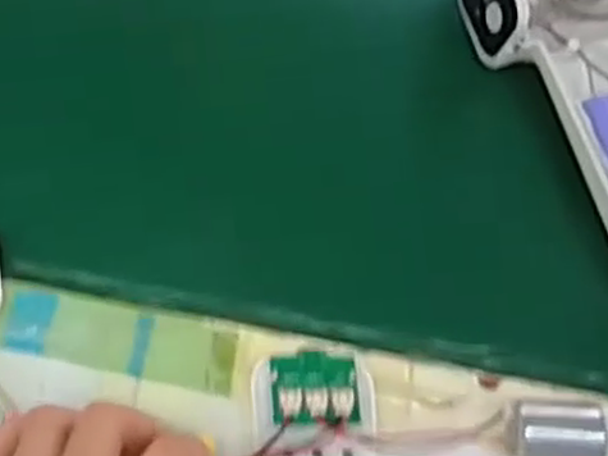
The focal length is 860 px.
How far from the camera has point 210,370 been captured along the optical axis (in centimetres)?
36.0

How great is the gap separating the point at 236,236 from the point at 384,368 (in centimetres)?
43.2

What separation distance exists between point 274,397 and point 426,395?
2.51 inches

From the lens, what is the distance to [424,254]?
0.802 m

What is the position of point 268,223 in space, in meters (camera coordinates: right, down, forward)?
(-0.036, -0.005, 0.798)

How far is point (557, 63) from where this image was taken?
436 mm

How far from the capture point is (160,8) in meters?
0.760

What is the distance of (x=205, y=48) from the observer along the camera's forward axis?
0.778m

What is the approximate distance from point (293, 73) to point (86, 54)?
191 mm

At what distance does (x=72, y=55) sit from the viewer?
732 mm

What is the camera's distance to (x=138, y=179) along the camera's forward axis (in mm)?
764

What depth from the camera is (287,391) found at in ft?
1.165

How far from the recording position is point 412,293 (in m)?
0.803

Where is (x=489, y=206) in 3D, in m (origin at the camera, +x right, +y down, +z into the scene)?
(0.154, -0.021, 0.786)

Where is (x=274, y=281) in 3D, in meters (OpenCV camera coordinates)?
(-0.031, 0.047, 0.800)

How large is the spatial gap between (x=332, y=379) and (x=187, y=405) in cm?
5.9

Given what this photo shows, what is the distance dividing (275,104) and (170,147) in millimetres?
105
